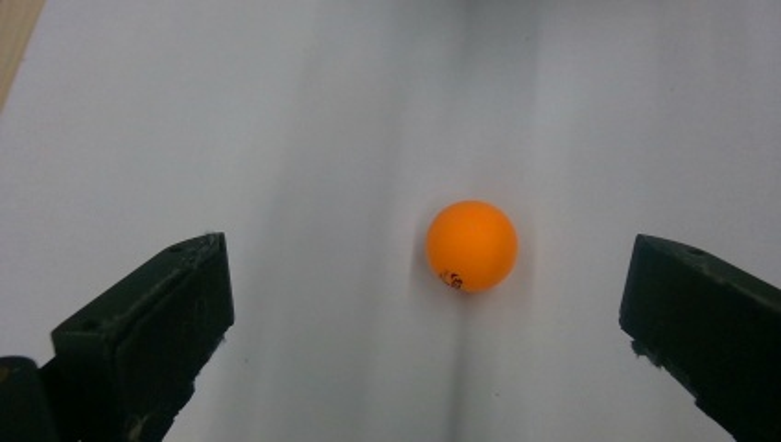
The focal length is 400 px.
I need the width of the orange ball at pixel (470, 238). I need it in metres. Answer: ~0.038 m.
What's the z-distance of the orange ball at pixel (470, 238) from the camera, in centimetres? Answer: ~16.4 cm.
